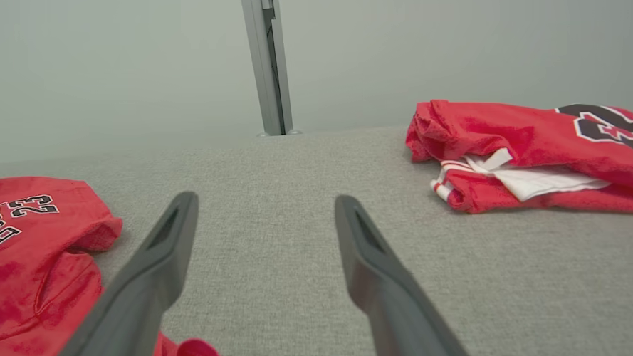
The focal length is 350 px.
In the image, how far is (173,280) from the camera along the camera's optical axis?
8.0 cm

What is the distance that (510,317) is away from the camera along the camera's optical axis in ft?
0.678

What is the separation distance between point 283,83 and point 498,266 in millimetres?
591

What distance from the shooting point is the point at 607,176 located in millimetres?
289

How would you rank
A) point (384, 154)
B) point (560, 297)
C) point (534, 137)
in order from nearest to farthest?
point (560, 297), point (534, 137), point (384, 154)

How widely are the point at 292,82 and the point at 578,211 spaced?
55.8 centimetres

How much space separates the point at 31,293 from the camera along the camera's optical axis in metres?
0.199

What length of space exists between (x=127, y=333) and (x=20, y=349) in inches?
6.54

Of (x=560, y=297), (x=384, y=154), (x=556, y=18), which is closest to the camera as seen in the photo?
(x=560, y=297)

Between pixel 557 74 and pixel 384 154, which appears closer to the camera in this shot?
pixel 384 154

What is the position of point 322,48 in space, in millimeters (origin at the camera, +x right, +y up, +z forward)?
(9, 255, 694)

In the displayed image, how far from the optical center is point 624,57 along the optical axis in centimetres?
69.3

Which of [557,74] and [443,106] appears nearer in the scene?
[443,106]

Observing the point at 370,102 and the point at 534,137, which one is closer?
the point at 534,137

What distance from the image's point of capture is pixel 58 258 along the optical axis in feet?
0.720

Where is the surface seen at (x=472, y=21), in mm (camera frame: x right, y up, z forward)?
(278, 282, 668)

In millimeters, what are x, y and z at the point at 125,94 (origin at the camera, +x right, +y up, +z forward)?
(-430, 191, 741)

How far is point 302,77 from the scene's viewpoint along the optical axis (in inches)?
28.52

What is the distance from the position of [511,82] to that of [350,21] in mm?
336

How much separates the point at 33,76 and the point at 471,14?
0.929 metres

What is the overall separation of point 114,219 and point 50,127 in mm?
740

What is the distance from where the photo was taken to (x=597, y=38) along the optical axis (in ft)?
2.228

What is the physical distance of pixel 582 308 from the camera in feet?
0.691
